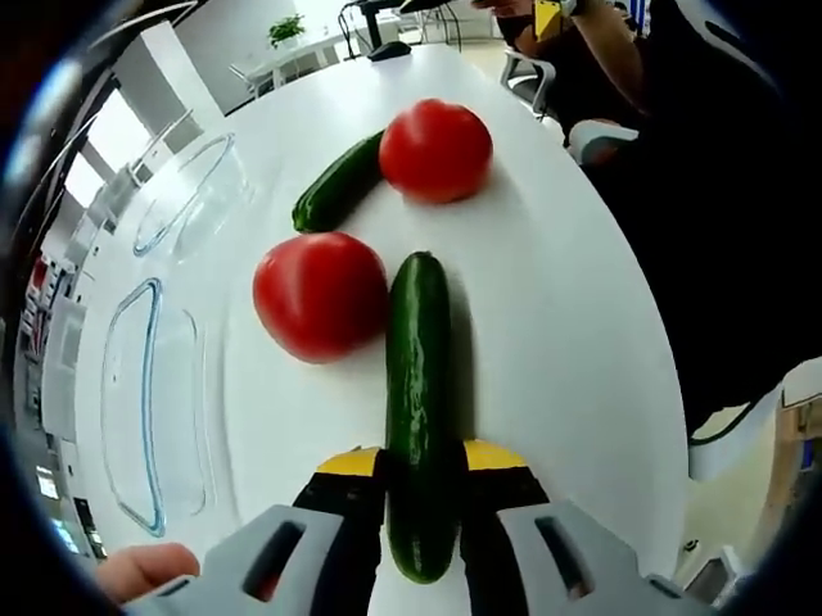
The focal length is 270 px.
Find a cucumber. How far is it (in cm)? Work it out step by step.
Pixel: (420, 404)
Endpoints: (387, 418), (453, 416)
Apparent size = √((453 - 387)² + (418 - 416)²) = 66 px
True size ≈ 2.8 cm
Distance from the camera = focal length × true size / apparent size = 270 × 2.8 / 66 = 11.5 cm
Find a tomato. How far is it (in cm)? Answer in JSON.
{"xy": [320, 294], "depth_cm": 11.1}
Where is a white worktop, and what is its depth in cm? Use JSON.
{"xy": [565, 321], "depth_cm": 14.1}
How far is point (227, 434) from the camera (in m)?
0.14
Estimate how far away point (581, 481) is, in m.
0.11
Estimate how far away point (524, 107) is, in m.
0.23
